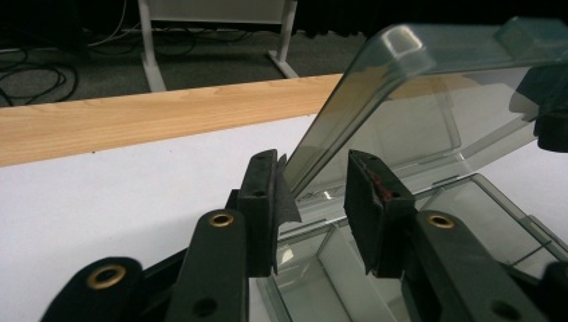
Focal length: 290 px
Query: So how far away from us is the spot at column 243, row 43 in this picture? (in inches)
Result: 75.7 in
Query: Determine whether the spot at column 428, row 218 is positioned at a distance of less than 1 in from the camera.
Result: no
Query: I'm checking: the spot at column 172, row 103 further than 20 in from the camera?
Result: no
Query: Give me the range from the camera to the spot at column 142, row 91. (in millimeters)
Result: 1371 mm
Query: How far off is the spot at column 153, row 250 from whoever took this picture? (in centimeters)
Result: 18.5 cm
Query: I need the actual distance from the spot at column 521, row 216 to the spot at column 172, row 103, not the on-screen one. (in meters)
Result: 0.333 m
